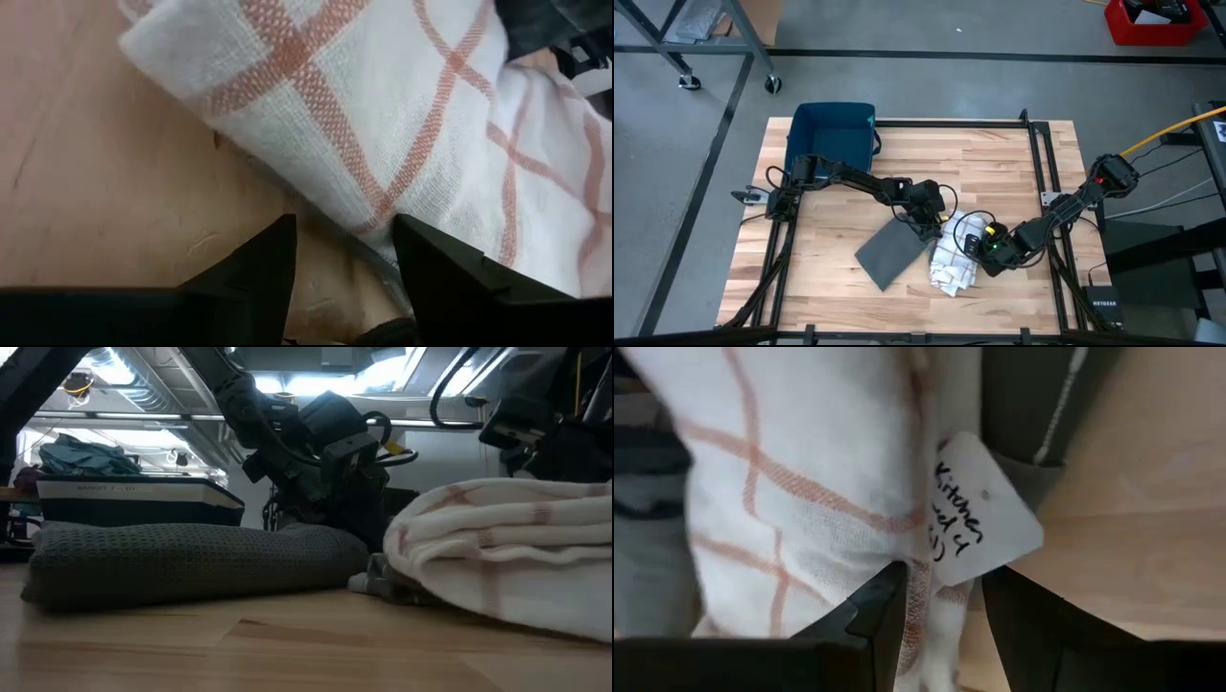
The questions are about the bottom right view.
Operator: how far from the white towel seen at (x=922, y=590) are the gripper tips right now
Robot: 1.1cm
